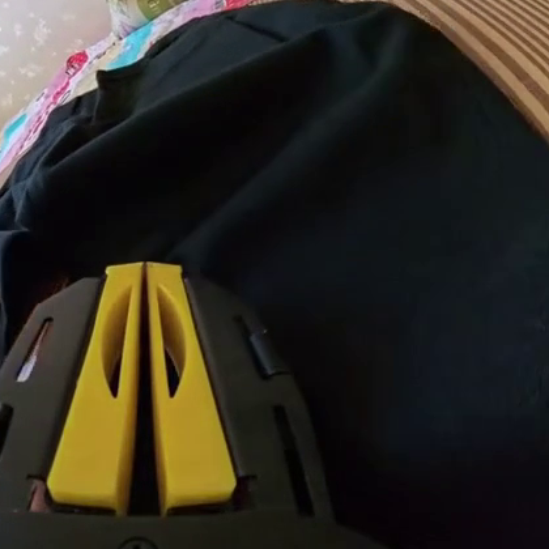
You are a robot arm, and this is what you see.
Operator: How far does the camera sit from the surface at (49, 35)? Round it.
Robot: 43 inches
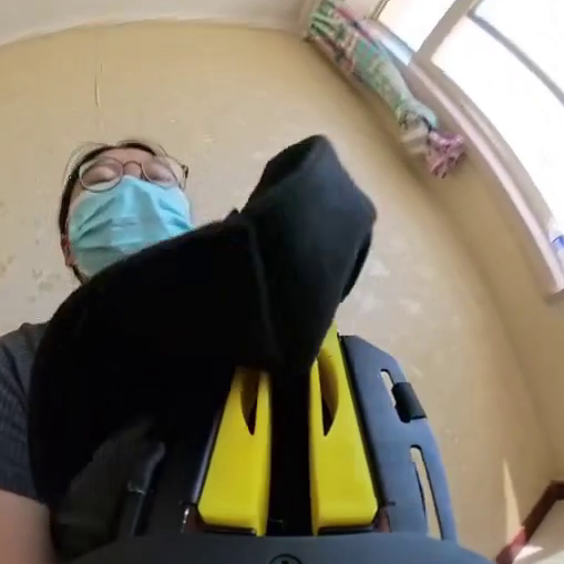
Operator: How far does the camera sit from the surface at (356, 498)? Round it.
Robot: 2 inches
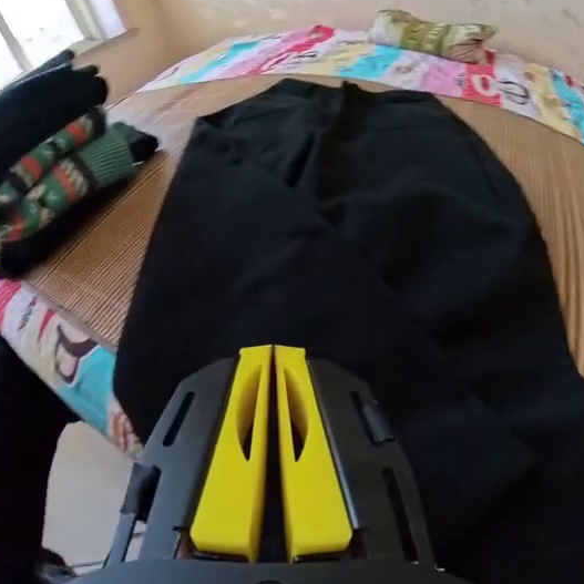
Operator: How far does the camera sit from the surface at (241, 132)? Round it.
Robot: 22 inches
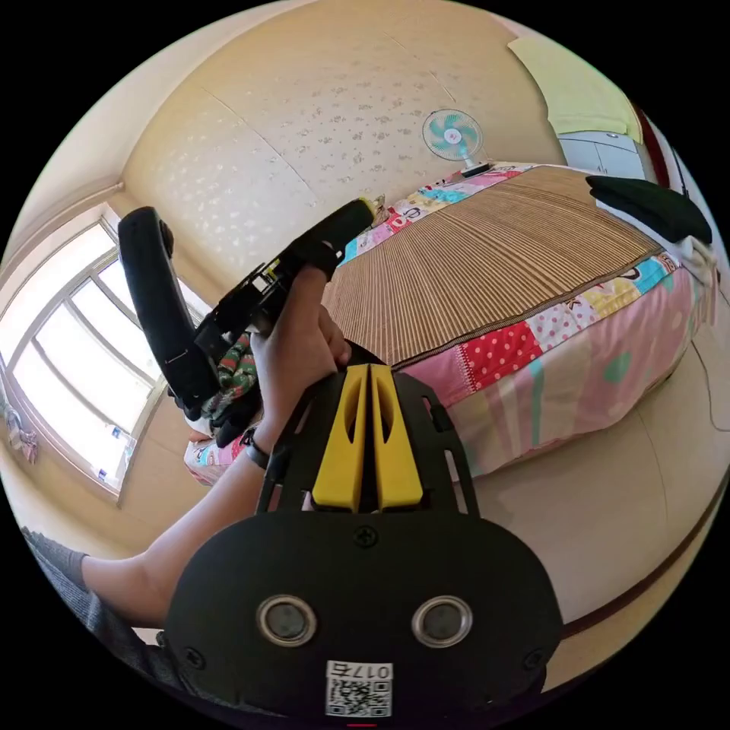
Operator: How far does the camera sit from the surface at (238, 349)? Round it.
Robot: 24 inches
